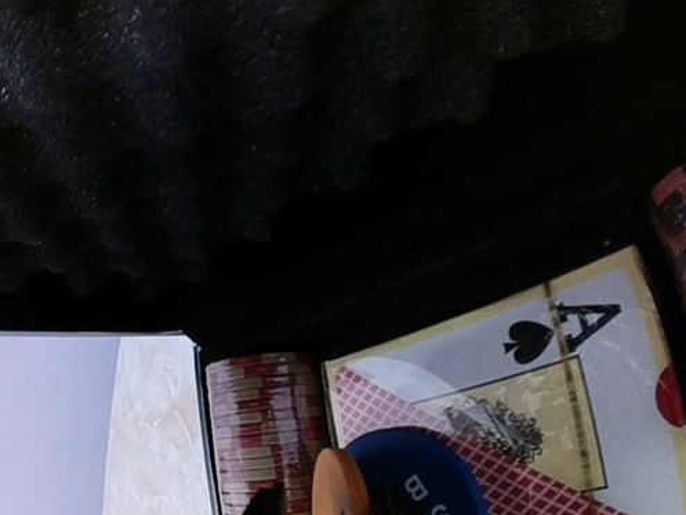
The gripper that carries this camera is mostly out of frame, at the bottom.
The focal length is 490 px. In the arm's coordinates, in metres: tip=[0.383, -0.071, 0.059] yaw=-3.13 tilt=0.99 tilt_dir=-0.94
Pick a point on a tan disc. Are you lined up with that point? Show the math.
Tan disc: at (343, 512)
Where the gripper would land if it went straight down: (332, 505)
Offset right in the picture: about 0.004 m
Offset up in the picture: about -0.001 m
Picture right, in the arm's axes = (cos(yaw), sin(yaw)) = (cos(-3.13), sin(-3.13)) = (-1.000, -0.012)
Picture up, in the arm's axes = (-sin(yaw), cos(yaw)) = (0.012, -1.000)
Move = offset right * picture right + offset up * picture up = 0.004 * (-1.000, -0.012) + (-0.001) * (0.012, -1.000) = (-0.004, 0.001) m
New position = tip + move = (0.383, -0.071) + (-0.004, 0.001) = (0.379, -0.070) m
Distance to move = sqrt((-0.004)^2 + 0.001^2) = 0.004 m
Lined up (within 0.02 m)? 0.004 < 0.02, so yes
